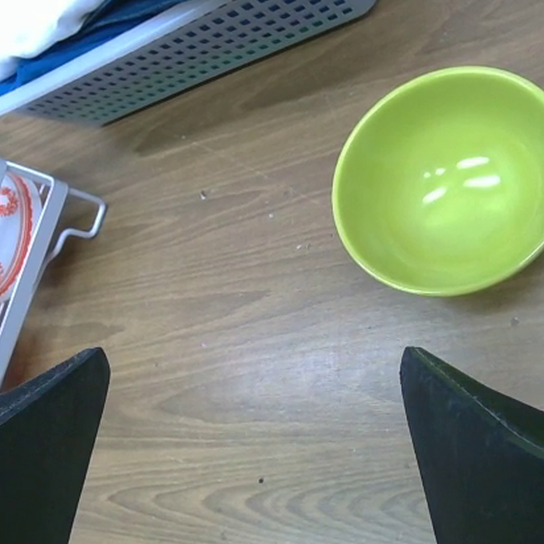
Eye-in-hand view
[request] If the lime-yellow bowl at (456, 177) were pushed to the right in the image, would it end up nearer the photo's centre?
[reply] no
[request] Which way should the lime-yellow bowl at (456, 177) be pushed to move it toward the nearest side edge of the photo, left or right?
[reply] right
